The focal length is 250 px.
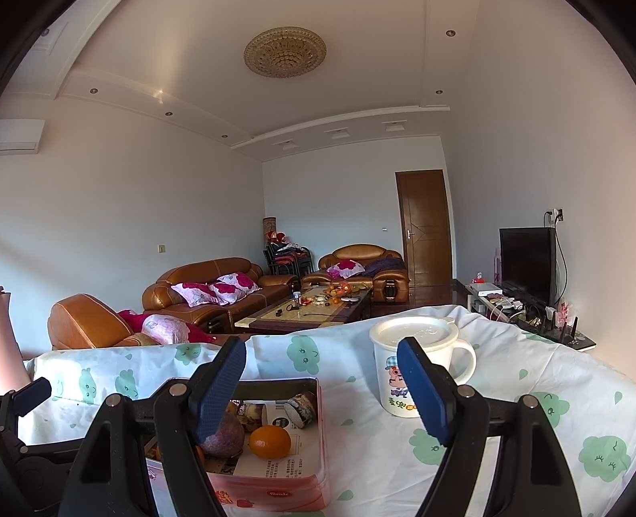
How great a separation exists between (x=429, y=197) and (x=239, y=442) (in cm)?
454.2

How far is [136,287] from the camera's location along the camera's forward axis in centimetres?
214.2

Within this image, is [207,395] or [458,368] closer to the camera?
[207,395]

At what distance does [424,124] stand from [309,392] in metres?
4.40

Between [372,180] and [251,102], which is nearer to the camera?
[251,102]

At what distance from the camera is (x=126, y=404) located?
0.06m

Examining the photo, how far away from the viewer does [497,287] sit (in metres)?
1.67

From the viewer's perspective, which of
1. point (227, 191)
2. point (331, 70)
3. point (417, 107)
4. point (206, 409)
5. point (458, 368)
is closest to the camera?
point (206, 409)

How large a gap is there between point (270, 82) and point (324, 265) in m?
2.93

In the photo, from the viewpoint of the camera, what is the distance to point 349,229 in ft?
14.50

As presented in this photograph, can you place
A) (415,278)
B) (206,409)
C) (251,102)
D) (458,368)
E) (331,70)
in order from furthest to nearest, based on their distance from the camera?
(415,278), (251,102), (331,70), (458,368), (206,409)

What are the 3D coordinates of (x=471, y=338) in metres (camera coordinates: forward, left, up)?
(0.287, -0.219, -0.110)

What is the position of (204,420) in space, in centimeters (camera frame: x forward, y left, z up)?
(6.2, 3.8, -5.2)

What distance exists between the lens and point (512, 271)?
4.755 ft

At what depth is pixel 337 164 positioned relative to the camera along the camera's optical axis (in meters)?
4.43

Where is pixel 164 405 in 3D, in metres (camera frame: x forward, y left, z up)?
(0.059, 0.051, -0.047)

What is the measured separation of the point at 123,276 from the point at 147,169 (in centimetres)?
130.1

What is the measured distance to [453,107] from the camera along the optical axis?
2.67 metres

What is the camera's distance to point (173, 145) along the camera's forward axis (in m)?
2.69

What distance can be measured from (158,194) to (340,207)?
120.71 inches

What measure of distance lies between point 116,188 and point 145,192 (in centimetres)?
42.5

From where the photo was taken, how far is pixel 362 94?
2.76m

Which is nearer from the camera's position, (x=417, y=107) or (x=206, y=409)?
(x=206, y=409)
